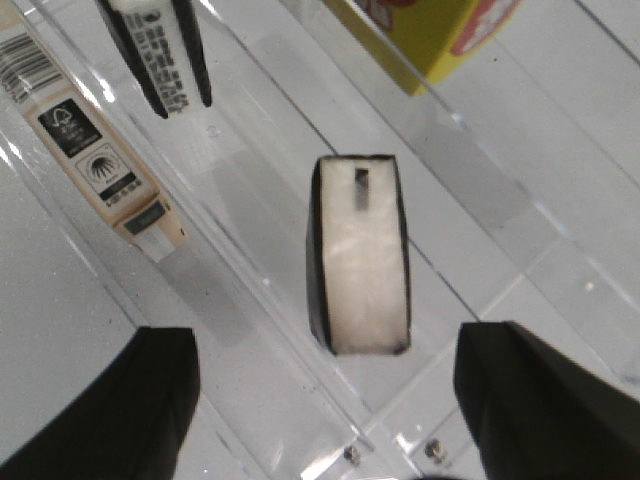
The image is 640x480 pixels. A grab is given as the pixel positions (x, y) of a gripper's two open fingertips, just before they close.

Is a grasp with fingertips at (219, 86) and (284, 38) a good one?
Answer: Yes

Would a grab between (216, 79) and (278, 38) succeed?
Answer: Yes

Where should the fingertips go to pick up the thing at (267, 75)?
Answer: [[234, 74], [268, 49]]

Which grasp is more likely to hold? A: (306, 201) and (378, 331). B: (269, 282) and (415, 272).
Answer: B

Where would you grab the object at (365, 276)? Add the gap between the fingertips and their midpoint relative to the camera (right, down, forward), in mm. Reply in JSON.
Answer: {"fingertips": [[266, 265], [413, 264]], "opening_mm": 49, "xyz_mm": [8, 12, 162]}

